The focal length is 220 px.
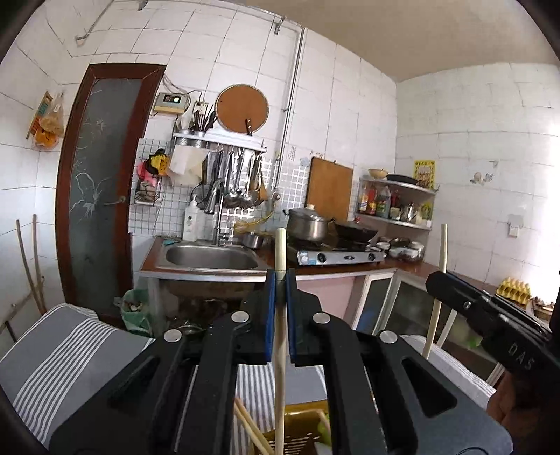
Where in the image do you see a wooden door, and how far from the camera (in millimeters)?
[95, 196], 999 millimeters

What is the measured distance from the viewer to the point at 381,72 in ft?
5.967

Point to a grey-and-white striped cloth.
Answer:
[70,361]

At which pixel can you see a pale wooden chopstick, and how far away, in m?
(279, 350), 0.102 m

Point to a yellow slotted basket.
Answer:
(298, 434)

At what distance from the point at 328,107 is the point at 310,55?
0.525 m

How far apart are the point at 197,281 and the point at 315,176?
1161 mm

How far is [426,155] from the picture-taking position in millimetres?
1675

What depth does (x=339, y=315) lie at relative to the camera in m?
1.281

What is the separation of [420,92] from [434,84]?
21.2 cm

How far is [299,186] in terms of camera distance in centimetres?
157.1

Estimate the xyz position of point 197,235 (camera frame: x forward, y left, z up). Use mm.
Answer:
(1274, 509, -76)

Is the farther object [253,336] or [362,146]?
[362,146]

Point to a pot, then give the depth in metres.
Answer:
[312,224], 1.196 metres

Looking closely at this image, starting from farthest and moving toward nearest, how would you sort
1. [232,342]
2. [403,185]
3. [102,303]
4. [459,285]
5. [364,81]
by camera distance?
[364,81]
[403,185]
[102,303]
[459,285]
[232,342]

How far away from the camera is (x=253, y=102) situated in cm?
130.7

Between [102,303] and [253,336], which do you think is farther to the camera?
[102,303]

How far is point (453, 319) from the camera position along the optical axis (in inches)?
34.62

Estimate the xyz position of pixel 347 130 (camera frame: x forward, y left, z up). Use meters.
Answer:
(1.702, -0.594, 0.816)

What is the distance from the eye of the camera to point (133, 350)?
29.8 cm

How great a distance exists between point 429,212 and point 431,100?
1.198 meters

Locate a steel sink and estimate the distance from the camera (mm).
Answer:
(210, 257), 1049 mm

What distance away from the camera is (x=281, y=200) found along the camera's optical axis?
1522 millimetres
